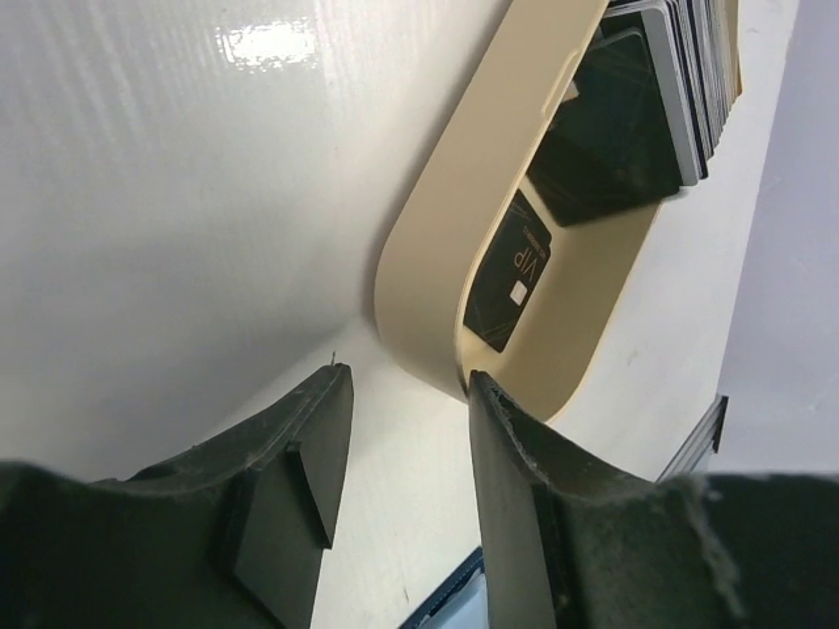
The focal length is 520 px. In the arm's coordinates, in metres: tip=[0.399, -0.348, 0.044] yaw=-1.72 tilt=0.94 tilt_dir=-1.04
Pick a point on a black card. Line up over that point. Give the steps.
Black card: pixel (517, 256)
Where the gripper would land: (339, 341)
Error right in the image ~ 0.092 m
Error up in the image ~ 0.014 m
Image right, in the arm's axes = (cos(yaw), sin(yaw)) = (cos(-1.72), sin(-1.72)) = (-0.149, -0.989)
Image up, in the arm's axes = (-sin(yaw), cos(yaw)) = (0.989, -0.149)
Move = error right * image right + error up * image up = 0.092 * (-0.149, -0.989) + 0.014 * (0.989, -0.149) = (0.000, -0.093) m
Goal = tip + move = (0.399, -0.348) + (0.000, -0.093) = (0.399, -0.441) m
Distance to move = sqrt(0.000**2 + (-0.093)**2) = 0.093 m
Lined up before the move (within 0.02 m)? 0.093 >= 0.02, so no
